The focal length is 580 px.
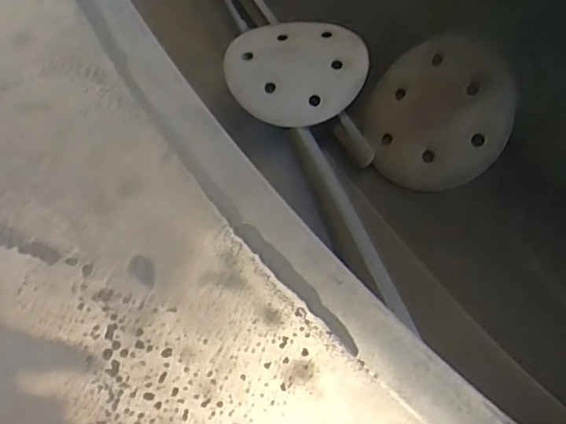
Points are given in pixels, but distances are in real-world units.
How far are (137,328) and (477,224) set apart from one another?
26.5cm

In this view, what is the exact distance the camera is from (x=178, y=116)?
463 mm

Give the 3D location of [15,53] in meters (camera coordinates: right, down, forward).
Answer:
(-0.226, -0.134, 0.491)

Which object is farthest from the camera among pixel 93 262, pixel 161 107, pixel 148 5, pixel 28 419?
pixel 148 5

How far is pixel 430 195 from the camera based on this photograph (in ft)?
1.549

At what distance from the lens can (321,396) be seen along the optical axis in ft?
1.217

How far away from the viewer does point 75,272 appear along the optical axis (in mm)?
406

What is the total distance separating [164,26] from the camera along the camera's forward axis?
63.9 centimetres

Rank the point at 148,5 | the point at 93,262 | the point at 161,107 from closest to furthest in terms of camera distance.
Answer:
the point at 93,262, the point at 161,107, the point at 148,5

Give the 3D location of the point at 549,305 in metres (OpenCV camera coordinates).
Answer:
(0.196, 0.069, 0.428)

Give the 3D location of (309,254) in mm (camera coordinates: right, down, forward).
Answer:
(19, 31, 417)

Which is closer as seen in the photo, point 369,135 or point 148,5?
point 369,135

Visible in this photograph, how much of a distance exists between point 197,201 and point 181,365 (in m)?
0.118

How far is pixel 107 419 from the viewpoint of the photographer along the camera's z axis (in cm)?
36.5

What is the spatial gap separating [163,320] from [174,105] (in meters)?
0.176

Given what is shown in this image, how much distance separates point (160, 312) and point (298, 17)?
31.0 centimetres

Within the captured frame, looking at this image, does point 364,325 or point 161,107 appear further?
point 161,107

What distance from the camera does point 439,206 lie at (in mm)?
467

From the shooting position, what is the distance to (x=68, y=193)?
0.433 metres

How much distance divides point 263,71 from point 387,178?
14.1 cm

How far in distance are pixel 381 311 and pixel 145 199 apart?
0.621 feet

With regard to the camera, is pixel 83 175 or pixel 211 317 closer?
pixel 211 317

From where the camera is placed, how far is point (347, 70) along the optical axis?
0.496m
